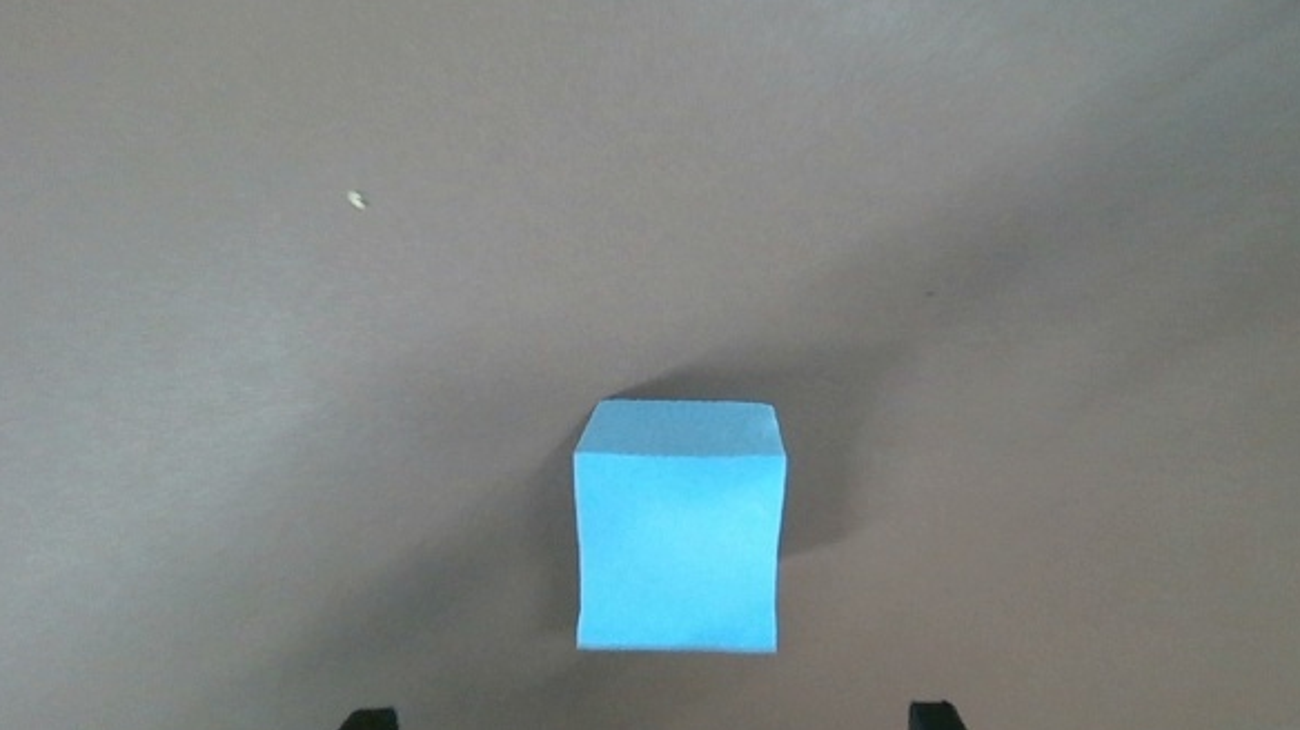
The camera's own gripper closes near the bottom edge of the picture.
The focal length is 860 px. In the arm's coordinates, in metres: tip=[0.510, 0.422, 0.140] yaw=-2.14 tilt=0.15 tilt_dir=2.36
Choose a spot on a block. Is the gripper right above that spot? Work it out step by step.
Block: at (680, 528)
Going straight down, the gripper lands at: (675, 586)
Offset right in the picture ≈ 0.002 m
Offset up in the picture ≈ 0.015 m
Picture right, in the arm's axes = (cos(yaw), sin(yaw)) = (cos(-2.14), sin(-2.14)) = (-0.539, -0.842)
Picture up, in the arm's axes = (-sin(yaw), cos(yaw)) = (0.842, -0.539)
Move = offset right × picture right + offset up × picture up = 0.002 × (-0.539, -0.842) + 0.015 × (0.842, -0.539) = (0.012, -0.010) m
Target = tip + move = (0.510, 0.422) + (0.012, -0.010) = (0.522, 0.412) m
Length of the move = √(0.012² + (-0.010)²) = 0.016 m
Lined up (within 0.02 m)? 0.016 < 0.02, so yes
